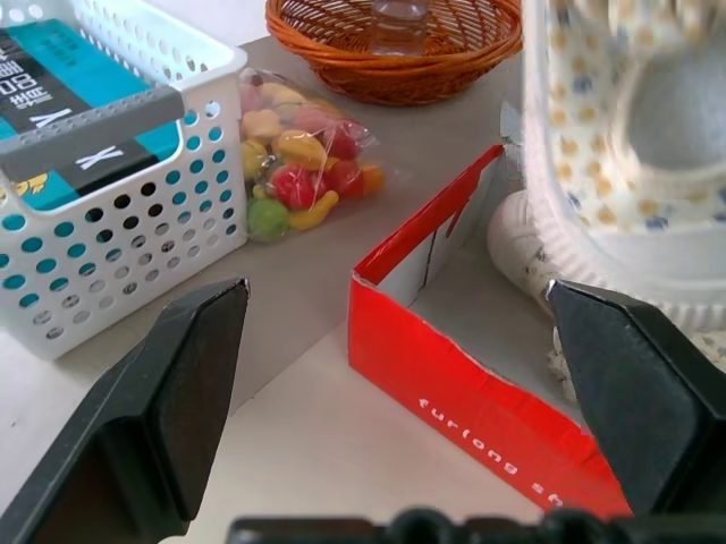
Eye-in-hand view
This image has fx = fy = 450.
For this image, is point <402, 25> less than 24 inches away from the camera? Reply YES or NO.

YES

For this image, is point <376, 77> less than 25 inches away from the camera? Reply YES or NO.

YES

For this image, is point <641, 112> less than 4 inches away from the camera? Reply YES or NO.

NO

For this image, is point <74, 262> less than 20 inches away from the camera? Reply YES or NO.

YES

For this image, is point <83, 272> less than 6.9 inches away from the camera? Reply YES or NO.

NO

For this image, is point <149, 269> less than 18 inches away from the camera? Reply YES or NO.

YES

